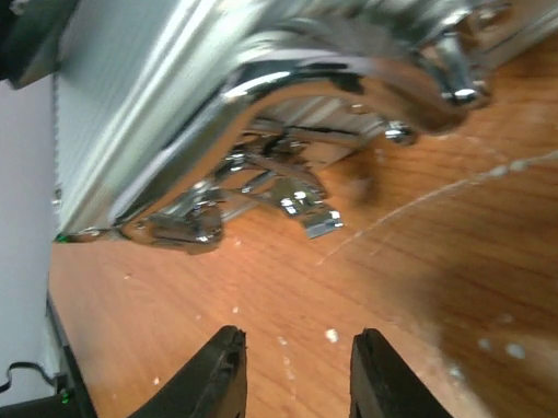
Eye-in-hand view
Next: depth of pixel (183, 233) minus depth of pixel (201, 119). In mm, please. Return JSON. Answer: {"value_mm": 66}
Depth reading at pixel (182, 7) (mm)? Return JSON. Answer: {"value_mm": 65}
please estimate depth for pixel (289, 382)
In mm, please. Return JSON. Answer: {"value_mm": 146}
Guess how far pixel (301, 405) is from the lens. In mm, please. Return JSON. Answer: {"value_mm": 140}
Tell me the distance from the camera to pixel (90, 39). In mm, please. Return JSON. Answer: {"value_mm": 136}
Say the depth of pixel (209, 64). In mm, please. Return JSON. Answer: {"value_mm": 67}
Estimate how far pixel (301, 405) lies from pixel (90, 39) in the physical scene. In mm, please. Return JSON. Answer: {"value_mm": 135}
